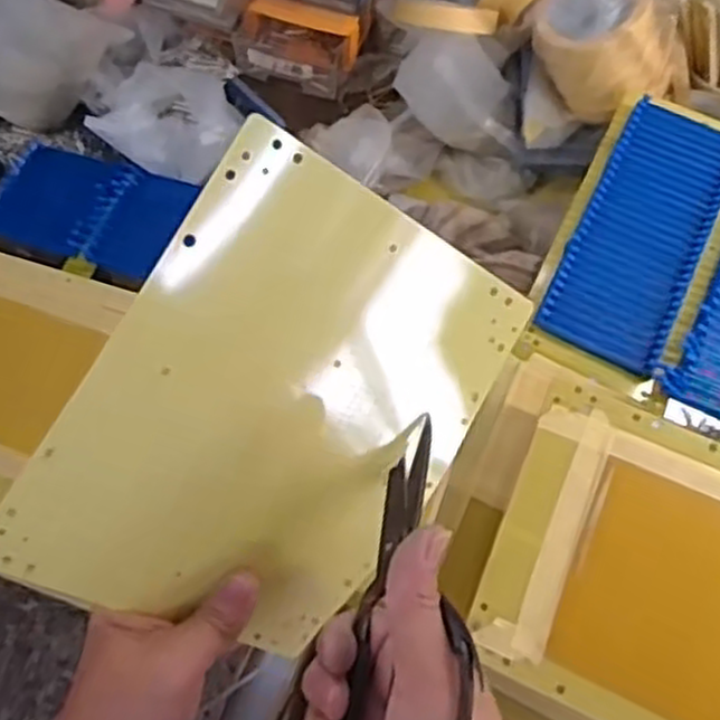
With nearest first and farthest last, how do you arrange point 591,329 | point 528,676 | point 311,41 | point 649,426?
point 528,676, point 649,426, point 591,329, point 311,41

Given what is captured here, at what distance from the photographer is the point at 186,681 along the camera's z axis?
0.44 metres

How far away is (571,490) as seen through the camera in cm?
58.9

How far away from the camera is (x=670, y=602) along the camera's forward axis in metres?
0.58

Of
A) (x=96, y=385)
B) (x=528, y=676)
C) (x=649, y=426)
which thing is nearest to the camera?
(x=96, y=385)

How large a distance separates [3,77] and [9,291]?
222 mm

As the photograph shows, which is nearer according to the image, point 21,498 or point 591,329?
point 21,498

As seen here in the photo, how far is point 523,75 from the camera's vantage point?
2.809ft

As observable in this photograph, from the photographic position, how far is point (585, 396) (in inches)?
24.10

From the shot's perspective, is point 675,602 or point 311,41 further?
point 311,41

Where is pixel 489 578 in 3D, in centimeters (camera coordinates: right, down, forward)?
(8.2, 13.7, 56.7)

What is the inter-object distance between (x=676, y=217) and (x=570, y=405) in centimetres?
22.2

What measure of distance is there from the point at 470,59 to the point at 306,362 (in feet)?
1.50

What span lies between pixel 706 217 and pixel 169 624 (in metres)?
0.53

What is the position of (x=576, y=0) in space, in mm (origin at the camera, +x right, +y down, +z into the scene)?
(207, -343, 776)

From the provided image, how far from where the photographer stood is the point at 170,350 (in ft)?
1.30

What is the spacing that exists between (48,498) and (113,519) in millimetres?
34

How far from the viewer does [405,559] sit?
375 millimetres

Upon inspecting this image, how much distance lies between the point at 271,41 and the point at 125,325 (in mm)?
587

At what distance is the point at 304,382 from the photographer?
42.4 centimetres

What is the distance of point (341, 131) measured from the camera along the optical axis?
803 mm

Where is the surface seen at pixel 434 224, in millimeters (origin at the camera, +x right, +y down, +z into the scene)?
(72, -132, 814)

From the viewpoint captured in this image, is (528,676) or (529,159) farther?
(529,159)
